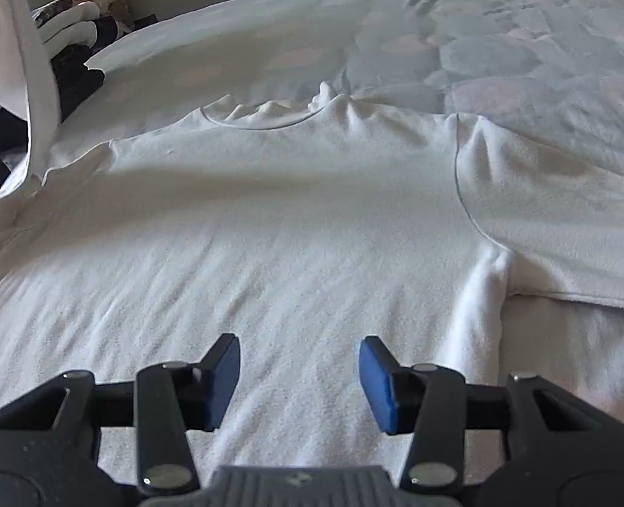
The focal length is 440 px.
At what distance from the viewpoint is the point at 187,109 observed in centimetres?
52.8

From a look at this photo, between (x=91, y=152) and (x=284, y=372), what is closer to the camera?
(x=284, y=372)

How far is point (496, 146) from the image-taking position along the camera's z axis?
0.30 metres

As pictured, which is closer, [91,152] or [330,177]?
[330,177]

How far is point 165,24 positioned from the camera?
3.679 ft

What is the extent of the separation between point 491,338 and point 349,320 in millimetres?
74

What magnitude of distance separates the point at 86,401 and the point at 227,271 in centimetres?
21.1

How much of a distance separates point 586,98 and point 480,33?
0.22m

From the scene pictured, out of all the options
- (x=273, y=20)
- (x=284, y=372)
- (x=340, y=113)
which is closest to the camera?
(x=284, y=372)

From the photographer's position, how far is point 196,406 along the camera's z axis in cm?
9.2

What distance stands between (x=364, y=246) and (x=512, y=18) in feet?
1.60

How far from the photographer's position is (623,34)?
1.428 ft

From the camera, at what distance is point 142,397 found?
0.08 m

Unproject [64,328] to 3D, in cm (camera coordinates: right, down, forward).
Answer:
(-17.4, 5.4, 28.2)

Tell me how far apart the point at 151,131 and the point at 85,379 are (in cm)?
45.4

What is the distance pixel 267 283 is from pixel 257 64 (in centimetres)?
43.1

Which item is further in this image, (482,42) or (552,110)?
(482,42)

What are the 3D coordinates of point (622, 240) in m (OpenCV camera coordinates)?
(0.180, -0.006, 0.217)

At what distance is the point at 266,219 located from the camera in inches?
12.50

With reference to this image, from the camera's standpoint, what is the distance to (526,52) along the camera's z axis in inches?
17.32

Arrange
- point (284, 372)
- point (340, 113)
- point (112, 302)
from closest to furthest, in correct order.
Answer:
point (284, 372) < point (112, 302) < point (340, 113)

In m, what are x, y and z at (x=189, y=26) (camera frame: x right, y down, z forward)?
(-0.298, -0.554, 0.975)

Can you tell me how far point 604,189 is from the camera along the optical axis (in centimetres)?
26.4
